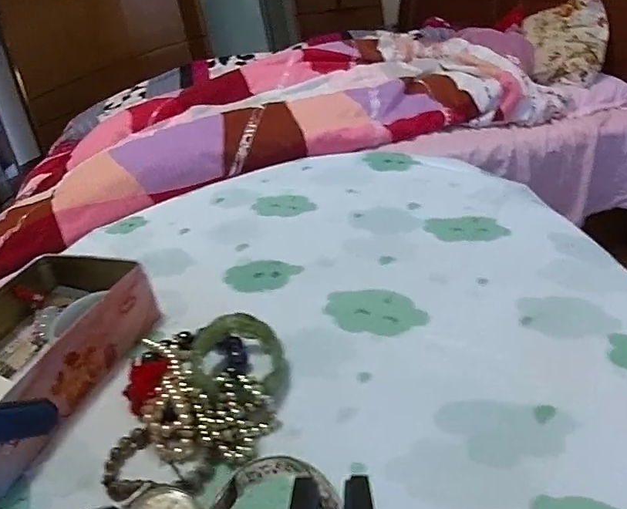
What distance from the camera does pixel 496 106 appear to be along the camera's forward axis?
1.130 m

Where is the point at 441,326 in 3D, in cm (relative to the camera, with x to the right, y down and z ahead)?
(7.7, 4.2, 27.7)

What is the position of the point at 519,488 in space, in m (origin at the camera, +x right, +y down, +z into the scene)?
(0.088, 0.094, 0.167)

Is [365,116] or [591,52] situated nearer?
[365,116]

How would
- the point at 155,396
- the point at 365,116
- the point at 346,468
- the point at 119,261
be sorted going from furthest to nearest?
1. the point at 365,116
2. the point at 119,261
3. the point at 155,396
4. the point at 346,468

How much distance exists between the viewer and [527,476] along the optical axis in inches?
6.72

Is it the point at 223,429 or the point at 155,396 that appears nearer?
the point at 223,429

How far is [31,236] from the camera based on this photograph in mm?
895

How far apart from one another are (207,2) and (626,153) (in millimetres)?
3527

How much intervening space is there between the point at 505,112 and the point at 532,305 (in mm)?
1011

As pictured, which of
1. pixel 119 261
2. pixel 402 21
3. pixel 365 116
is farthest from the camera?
pixel 402 21

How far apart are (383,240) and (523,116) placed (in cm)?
96.6

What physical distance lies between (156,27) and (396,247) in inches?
128.15

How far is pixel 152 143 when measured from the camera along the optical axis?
1.000 metres

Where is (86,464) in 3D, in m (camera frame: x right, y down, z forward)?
(-0.134, 0.115, 0.232)

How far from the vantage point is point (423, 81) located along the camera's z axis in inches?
47.94

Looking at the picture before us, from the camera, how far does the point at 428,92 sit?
1.172 m

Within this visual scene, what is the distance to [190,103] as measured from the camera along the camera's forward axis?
3.967ft

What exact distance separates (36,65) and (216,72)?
1711mm

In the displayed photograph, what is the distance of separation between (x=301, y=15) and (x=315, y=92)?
2366mm

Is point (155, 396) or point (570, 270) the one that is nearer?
point (155, 396)

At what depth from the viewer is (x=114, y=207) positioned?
0.930m

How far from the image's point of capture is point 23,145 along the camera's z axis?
4262mm
